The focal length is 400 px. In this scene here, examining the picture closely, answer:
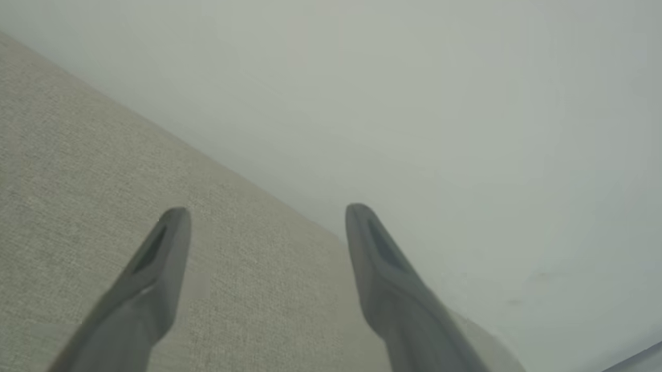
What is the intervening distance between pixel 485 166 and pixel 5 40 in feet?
2.265

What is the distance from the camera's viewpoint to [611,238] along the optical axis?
86.9 cm

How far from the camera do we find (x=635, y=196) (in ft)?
2.683

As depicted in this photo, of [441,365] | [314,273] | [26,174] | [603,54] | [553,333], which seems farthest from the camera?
[553,333]

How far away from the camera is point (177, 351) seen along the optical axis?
0.223m

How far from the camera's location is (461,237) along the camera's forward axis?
791 millimetres

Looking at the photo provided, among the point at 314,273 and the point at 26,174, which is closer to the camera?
the point at 26,174

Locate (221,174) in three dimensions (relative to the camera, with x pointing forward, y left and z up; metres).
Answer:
(0.421, 0.120, 0.013)

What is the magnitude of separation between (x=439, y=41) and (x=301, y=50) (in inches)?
7.78

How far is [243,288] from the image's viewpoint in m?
0.302

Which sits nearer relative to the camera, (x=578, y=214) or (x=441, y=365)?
(x=441, y=365)

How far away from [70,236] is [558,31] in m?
0.674

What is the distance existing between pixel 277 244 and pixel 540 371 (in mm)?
1056

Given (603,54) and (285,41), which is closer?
(285,41)

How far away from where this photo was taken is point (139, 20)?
48.6 cm

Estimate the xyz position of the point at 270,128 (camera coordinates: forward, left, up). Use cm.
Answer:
(59.9, 9.4, 8.9)

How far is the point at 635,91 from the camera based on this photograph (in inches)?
27.03

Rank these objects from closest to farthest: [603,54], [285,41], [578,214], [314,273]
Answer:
1. [314,273]
2. [285,41]
3. [603,54]
4. [578,214]

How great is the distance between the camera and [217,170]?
1.383 ft

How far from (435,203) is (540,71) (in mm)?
264

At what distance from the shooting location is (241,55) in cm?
53.5

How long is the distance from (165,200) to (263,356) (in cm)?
14.7

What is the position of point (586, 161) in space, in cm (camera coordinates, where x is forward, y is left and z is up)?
(74.6, -45.2, 4.4)
